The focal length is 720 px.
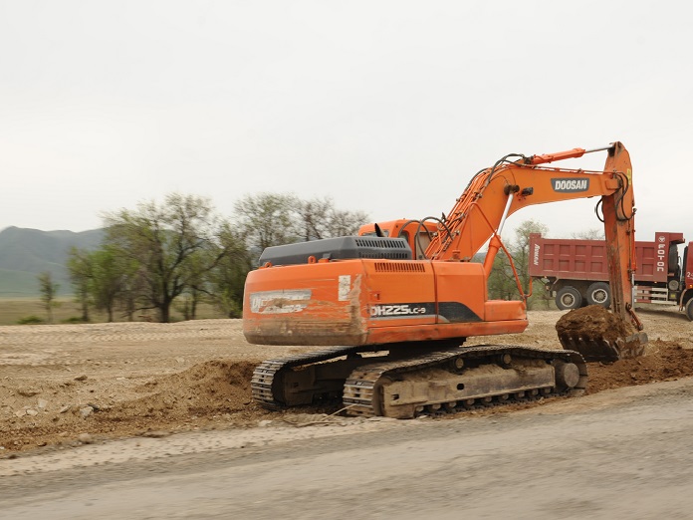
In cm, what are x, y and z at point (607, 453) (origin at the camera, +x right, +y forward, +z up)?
(207, 565, -154)

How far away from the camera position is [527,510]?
4.21m

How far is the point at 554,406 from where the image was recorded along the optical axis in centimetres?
856

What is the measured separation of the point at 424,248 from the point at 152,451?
172 inches

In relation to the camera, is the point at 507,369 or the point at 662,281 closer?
the point at 507,369

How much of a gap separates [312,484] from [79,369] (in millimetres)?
8127

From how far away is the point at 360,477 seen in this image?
16.8 feet

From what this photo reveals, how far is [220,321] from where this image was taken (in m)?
20.3

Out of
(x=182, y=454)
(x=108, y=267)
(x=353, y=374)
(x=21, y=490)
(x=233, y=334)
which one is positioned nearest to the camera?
(x=21, y=490)

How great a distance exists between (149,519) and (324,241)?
14.5 ft

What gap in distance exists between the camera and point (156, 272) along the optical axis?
25.3m

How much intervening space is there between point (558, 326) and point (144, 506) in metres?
8.66

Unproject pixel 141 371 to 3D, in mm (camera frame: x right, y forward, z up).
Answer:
(-3439, 12083, -1867)

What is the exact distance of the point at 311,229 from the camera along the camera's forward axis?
27848mm

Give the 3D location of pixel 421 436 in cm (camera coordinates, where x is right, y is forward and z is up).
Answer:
(71, 675, -167)

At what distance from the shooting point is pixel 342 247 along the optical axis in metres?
7.91

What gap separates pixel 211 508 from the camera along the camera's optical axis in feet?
14.4

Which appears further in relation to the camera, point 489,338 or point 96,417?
point 489,338

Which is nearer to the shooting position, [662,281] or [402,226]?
[402,226]

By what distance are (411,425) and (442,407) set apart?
4.34ft

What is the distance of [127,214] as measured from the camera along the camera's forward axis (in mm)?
24926

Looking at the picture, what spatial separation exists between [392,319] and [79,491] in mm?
3814

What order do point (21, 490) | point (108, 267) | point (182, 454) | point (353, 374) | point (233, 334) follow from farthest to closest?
point (108, 267) > point (233, 334) > point (353, 374) > point (182, 454) > point (21, 490)
